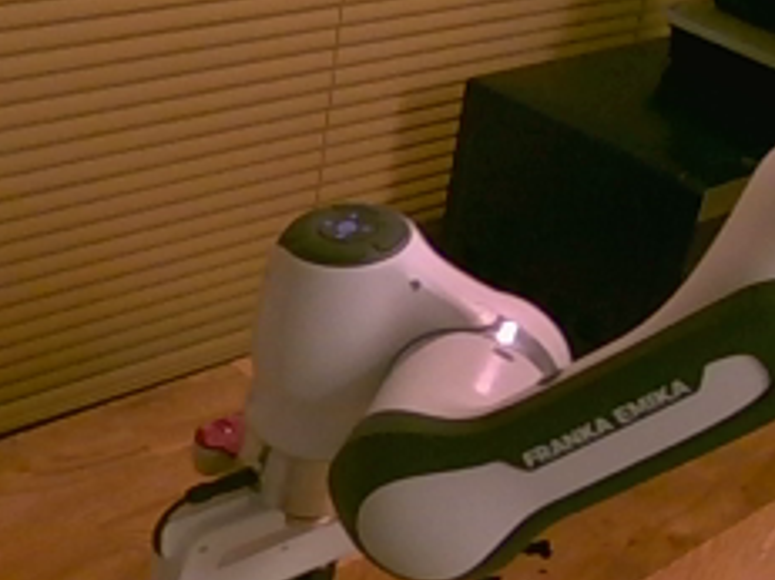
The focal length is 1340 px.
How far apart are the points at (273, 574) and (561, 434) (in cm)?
28.5
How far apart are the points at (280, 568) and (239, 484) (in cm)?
8.0
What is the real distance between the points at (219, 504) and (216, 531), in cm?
1.7
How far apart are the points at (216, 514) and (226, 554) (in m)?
0.03
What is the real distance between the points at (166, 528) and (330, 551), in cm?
13.0
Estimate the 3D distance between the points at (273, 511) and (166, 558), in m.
0.07
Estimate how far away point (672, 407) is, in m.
0.58
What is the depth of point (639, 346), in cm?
58.4
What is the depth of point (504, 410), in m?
0.62
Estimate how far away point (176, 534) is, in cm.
78.5
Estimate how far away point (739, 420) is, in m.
0.58
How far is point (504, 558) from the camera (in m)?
0.65
